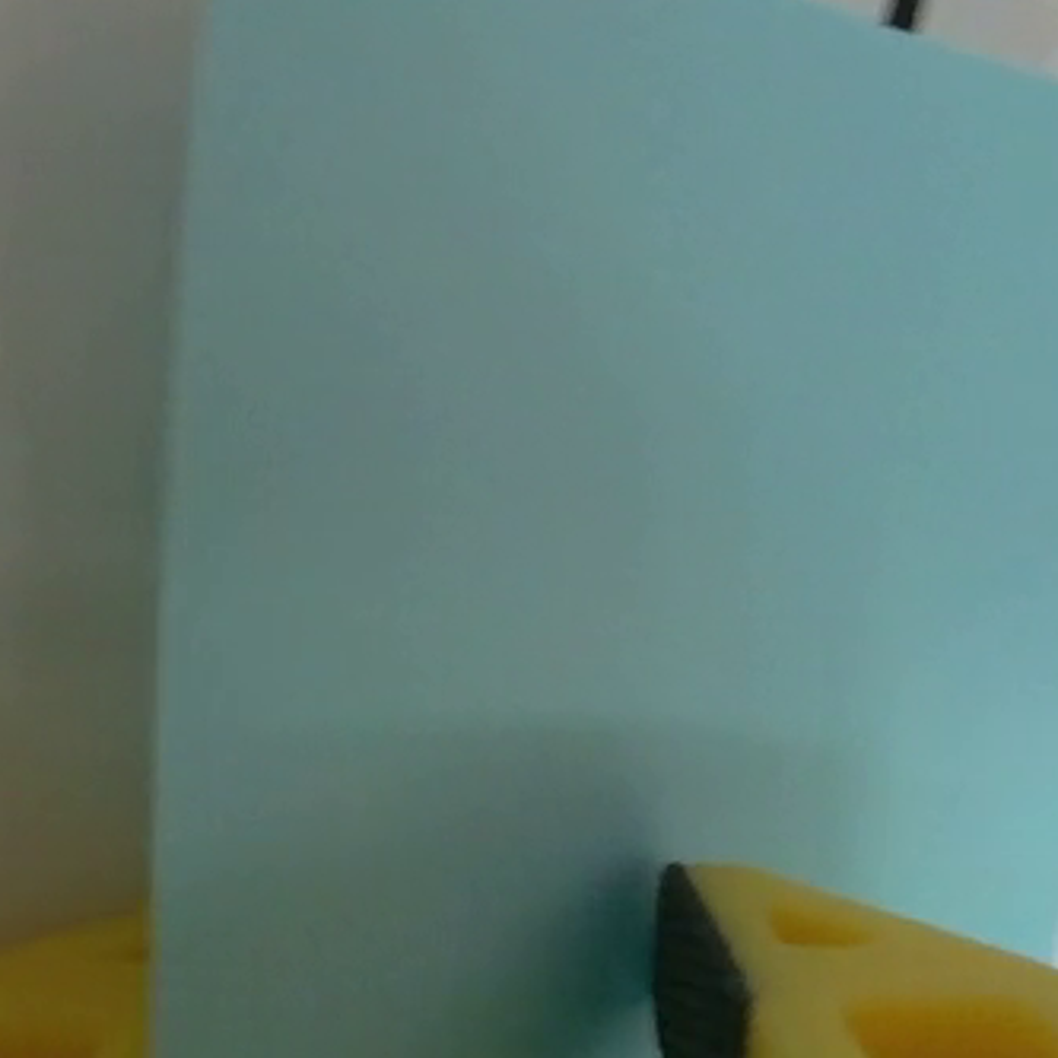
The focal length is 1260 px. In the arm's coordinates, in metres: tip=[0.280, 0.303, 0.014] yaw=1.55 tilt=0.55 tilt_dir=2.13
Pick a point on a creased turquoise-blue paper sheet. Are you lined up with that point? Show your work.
Creased turquoise-blue paper sheet: at (691, 357)
Going straight down, the gripper lands at: (448, 917)
Gap right in the picture ≈ 0.023 m
Gap up in the picture ≈ 0.041 m
Picture right, in the arm's axes = (cos(yaw), sin(yaw)) = (cos(1.55), sin(1.55)) = (0.021, 1.000)
Picture up, in the arm's axes = (-sin(yaw), cos(yaw)) = (-1.000, 0.021)
Move = gap right × picture right + gap up × picture up = 0.023 × (0.021, 1.000) + 0.041 × (-1.000, 0.021) = (-0.041, 0.024) m
Goal = tip + move = (0.280, 0.303) + (-0.041, 0.024) = (0.239, 0.327) m
Length of the move = √((-0.041)² + 0.024²) = 0.048 m
Lined up (within 0.02 m)? 0.048 ≥ 0.02, so no
